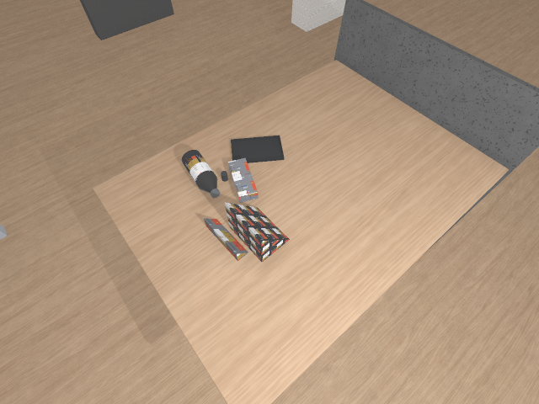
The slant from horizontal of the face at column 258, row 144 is 0 degrees.
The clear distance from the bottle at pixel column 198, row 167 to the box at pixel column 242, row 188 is 4.9 centimetres.
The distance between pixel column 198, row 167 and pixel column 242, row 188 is 15.9 centimetres.
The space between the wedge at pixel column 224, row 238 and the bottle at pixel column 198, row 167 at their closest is 6.8 centimetres.
